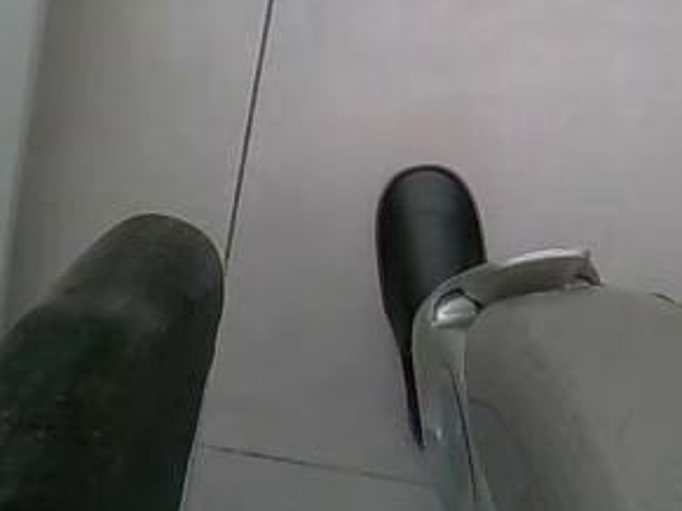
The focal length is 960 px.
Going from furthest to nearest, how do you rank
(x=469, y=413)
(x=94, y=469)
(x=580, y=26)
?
(x=580, y=26) > (x=469, y=413) > (x=94, y=469)

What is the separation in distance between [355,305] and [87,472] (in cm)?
56.6

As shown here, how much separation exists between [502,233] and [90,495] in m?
0.569

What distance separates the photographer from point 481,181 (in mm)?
617

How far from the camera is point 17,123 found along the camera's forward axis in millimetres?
546

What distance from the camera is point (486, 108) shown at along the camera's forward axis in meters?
0.610

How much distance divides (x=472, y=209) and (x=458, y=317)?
269mm

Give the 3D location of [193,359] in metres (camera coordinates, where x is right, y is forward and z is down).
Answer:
(-0.014, 0.094, 0.010)

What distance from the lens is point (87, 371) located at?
7.2cm

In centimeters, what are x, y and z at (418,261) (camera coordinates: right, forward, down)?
(4.9, 59.6, 0.3)

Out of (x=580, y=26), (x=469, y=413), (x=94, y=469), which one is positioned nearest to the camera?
(x=94, y=469)

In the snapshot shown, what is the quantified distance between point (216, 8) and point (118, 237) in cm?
53.6

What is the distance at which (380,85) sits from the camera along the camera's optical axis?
0.611 meters

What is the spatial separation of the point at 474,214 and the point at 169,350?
540 millimetres

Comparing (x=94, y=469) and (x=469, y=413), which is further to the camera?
(x=469, y=413)

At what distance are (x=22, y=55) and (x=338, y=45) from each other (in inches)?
7.37

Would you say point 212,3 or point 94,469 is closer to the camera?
point 94,469

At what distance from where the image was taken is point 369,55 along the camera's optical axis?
1.995 feet

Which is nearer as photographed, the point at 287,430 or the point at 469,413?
the point at 469,413

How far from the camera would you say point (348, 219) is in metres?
0.624

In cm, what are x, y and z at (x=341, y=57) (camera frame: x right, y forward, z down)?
(0.1, 60.9, -12.6)

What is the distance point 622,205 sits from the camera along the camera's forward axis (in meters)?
0.615

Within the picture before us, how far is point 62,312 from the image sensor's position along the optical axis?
0.078m
